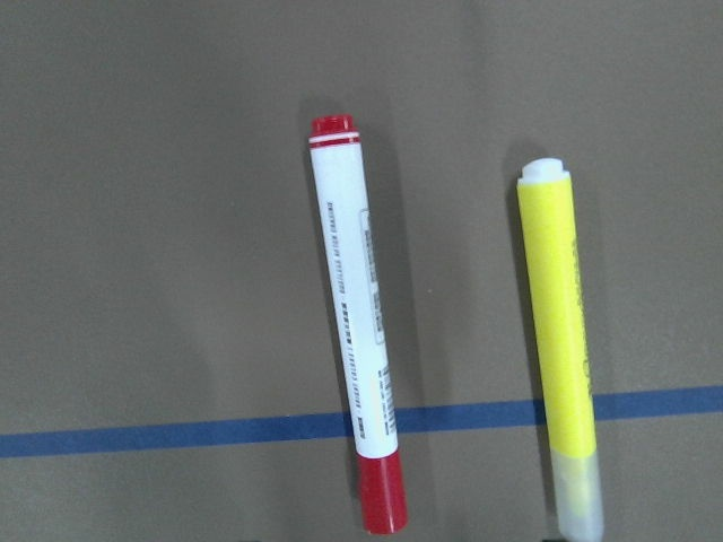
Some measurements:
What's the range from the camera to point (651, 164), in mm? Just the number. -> 165
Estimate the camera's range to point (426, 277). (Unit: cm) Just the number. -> 18
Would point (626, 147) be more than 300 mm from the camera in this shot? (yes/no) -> no
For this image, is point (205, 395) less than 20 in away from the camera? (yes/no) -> yes
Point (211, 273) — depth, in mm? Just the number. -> 183
